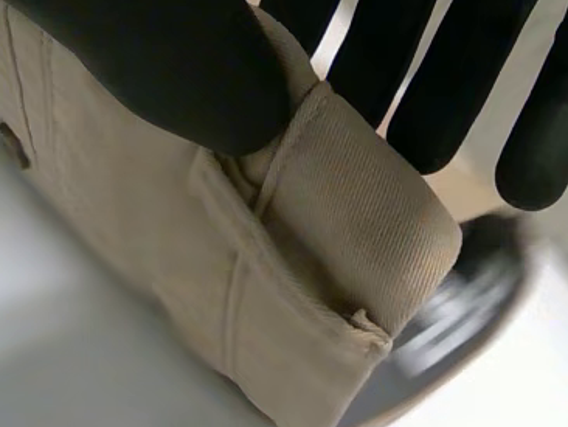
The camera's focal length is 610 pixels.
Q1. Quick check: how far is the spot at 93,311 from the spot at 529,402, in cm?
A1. 28.6 cm

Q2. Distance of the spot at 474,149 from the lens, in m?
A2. 0.658 m

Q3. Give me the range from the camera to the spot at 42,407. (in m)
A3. 0.195 m

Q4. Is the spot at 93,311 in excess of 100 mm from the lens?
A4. yep

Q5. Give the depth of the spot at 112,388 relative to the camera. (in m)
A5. 0.212 m

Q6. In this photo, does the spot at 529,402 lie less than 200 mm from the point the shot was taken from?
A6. nope

